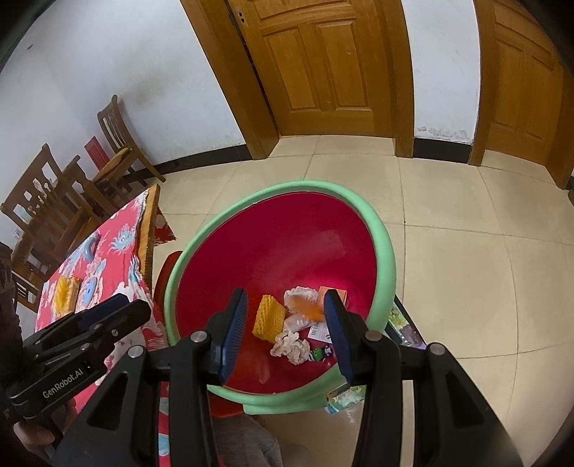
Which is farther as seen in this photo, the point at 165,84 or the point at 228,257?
the point at 165,84

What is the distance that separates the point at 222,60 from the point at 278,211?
1109 millimetres

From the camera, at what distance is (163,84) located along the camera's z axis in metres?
1.012

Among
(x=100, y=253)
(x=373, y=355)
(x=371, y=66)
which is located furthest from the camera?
(x=371, y=66)

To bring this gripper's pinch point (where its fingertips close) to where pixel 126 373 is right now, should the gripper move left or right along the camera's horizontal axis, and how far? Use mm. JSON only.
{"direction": "left", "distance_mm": 57}

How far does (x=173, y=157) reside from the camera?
1587mm

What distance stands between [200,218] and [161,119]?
2.871ft

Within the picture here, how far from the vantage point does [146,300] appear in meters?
0.203

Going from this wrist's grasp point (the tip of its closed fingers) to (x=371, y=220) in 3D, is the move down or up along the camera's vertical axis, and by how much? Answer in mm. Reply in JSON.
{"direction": "up", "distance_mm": 51}

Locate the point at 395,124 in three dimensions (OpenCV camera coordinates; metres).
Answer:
(0.599, -0.616, 0.976)

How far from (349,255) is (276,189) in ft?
0.454

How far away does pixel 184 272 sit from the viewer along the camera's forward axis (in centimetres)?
25.8

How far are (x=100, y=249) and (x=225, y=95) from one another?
1.089m

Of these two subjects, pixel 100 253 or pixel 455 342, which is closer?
pixel 100 253

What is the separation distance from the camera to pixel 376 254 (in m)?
0.159

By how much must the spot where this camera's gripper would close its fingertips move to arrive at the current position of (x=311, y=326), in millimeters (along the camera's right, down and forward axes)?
(48, 122, 246)

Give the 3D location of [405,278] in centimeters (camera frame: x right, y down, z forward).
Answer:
(41.5, 13.7, 66.7)

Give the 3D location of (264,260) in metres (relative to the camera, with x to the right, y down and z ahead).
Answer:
(-0.033, 0.036, 0.353)

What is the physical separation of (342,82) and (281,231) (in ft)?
3.787

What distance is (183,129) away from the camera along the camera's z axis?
1326 millimetres

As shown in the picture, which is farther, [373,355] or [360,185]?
[360,185]

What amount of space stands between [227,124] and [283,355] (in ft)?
4.297

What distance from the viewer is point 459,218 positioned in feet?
2.343

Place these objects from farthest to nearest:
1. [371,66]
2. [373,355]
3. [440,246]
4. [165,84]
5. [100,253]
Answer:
[165,84], [371,66], [440,246], [100,253], [373,355]

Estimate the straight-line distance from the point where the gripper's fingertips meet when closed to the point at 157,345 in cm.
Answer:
15.0

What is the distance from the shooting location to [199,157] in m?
1.515

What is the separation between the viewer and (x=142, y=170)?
5.841 ft
